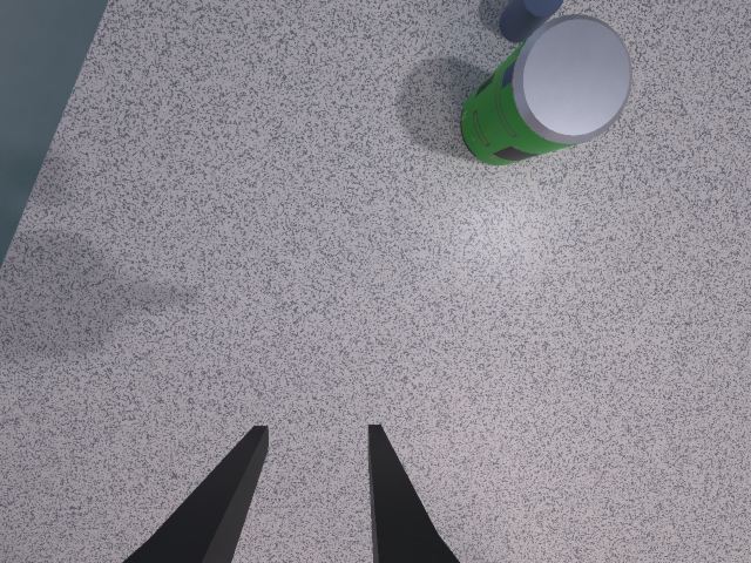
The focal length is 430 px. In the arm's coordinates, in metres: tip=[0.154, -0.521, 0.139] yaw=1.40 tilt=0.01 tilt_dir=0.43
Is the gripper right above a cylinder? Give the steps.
Cylinder: at (526, 18)
Spot straight below the gripper: (339, 289)
Offset right in the image ≈ 0.129 m
Offset up in the image ≈ 0.201 m
Image right, in the arm's axes = (cos(yaw), sin(yaw)) = (cos(1.40), sin(1.40)) = (0.170, 0.985)
Image up, in the arm's axes = (-sin(yaw), cos(yaw)) = (-0.985, 0.170)
Move = offset right × image right + offset up × image up = 0.129 × (0.170, 0.985) + 0.201 × (-0.985, 0.170) = (-0.176, 0.161) m
Target = tip + move = (0.154, -0.521) + (-0.176, 0.161) = (-0.022, -0.360) m
Distance to move = √((-0.176)² + 0.161²) = 0.239 m
Lined up (within 0.02 m)? 0.239 ≥ 0.02, so no
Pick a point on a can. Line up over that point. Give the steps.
Can: at (549, 93)
Spot straight below the gripper: (339, 289)
Offset right in the image ≈ 0.114 m
Offset up in the image ≈ 0.130 m
Image right, in the arm's axes = (cos(yaw), sin(yaw)) = (cos(1.40), sin(1.40)) = (0.170, 0.985)
Image up, in the arm's axes = (-sin(yaw), cos(yaw)) = (-0.985, 0.170)
Move = offset right × image right + offset up × image up = 0.114 × (0.170, 0.985) + 0.130 × (-0.985, 0.170) = (-0.109, 0.134) m
Target = tip + move = (0.154, -0.521) + (-0.109, 0.134) = (0.045, -0.387) m
Distance to move = √((-0.109)² + 0.134²) = 0.173 m
Lined up already (within 0.02 m)? 0.173 ≥ 0.02, so no
